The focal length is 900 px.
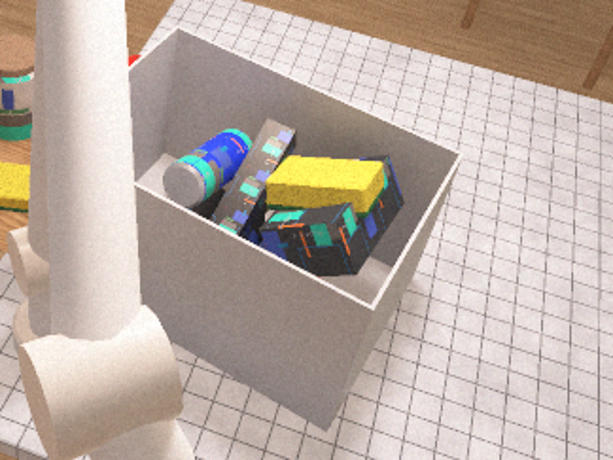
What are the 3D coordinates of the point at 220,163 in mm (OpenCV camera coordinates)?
(-96, -73, 998)

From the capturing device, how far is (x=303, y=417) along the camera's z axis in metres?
1.024

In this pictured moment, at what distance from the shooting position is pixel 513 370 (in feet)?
3.700

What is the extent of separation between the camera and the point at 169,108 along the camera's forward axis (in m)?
1.192

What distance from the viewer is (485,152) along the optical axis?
1385 millimetres

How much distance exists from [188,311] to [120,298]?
0.490m

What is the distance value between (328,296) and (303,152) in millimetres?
303

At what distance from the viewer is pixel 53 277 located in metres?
0.519

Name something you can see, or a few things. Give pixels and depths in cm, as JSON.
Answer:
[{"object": "can", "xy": [207, 169], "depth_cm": 97.4}, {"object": "sponge", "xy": [2, 186], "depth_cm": 112.5}, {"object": "jar", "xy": [8, 86], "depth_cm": 113.7}]

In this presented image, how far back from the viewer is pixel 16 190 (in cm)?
112.5

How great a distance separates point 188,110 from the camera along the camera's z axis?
1.179 meters

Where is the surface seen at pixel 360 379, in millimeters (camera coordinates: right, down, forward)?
(59, 169, 1076)

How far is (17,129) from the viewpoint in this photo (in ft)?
3.926
